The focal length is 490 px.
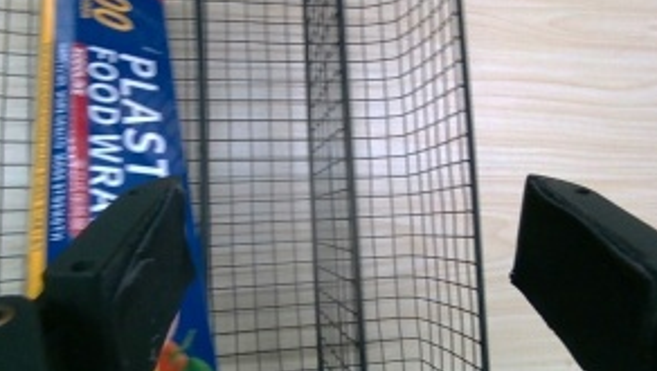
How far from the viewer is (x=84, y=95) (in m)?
0.186

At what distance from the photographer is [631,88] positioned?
0.420m

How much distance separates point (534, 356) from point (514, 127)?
17.5 centimetres

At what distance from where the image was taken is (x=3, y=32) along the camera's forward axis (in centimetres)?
29.7

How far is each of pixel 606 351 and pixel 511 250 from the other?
31.6cm

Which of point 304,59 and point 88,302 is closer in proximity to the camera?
point 88,302

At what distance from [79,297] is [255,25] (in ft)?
1.001

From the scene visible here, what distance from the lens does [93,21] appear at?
0.198 m

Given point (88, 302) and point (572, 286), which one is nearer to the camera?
point (88, 302)

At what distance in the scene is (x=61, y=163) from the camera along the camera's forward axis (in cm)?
17.8

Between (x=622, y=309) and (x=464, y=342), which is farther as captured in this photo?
(x=464, y=342)

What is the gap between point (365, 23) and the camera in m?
0.361

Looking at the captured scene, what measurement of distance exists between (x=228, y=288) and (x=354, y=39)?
0.651ft

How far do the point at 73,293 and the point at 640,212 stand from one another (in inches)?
17.85

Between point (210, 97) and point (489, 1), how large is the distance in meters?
0.234

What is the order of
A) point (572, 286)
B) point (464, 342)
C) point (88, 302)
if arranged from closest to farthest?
point (88, 302) < point (572, 286) < point (464, 342)

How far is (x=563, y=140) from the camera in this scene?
399 millimetres

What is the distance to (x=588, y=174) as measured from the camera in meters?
0.402

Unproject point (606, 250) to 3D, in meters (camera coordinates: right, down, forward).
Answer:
(0.042, 0.010, 0.076)

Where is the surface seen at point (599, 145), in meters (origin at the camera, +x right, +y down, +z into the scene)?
(0.220, -0.033, 0.407)

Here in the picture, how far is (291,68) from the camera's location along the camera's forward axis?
13.49 inches

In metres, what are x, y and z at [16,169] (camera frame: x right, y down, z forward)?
(-0.195, -0.010, 0.294)

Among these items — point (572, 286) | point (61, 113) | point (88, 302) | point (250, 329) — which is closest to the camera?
point (88, 302)
